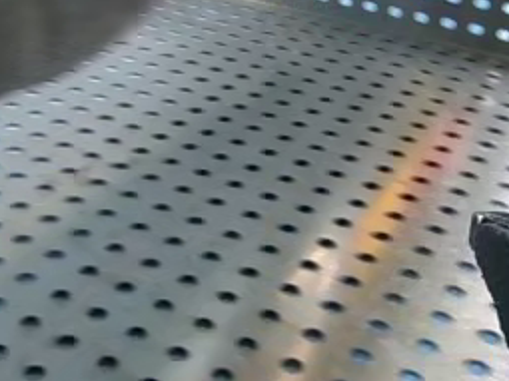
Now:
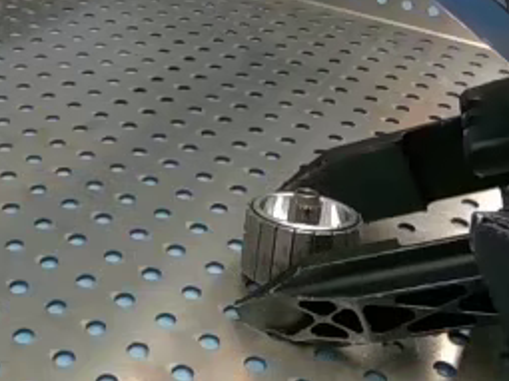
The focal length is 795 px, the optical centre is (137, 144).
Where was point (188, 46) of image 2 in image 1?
[226, 74]
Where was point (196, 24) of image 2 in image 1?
[232, 50]
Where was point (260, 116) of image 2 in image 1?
[304, 147]
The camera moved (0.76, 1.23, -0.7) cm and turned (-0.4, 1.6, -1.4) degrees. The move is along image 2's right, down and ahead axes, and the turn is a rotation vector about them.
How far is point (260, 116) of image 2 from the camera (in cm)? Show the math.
Match in image 1: (304, 147)
Lens distortion: small
Corrected for the turn = (304, 147) rotated by (0.4, -1.6, 1.4) degrees = (281, 145)
Parallax in y = 145 - 116 = 29 px
Pixels from centre = 145 - 144 = 1 px
Depth = (focal length × move down - pixels from centre × move ahead) / parallax = (795 × 1.23 - 1 × (-0.7)) / 29 = (977.85 - (-0.7)) / 29 = 978.55 / 29 = 33.7 cm
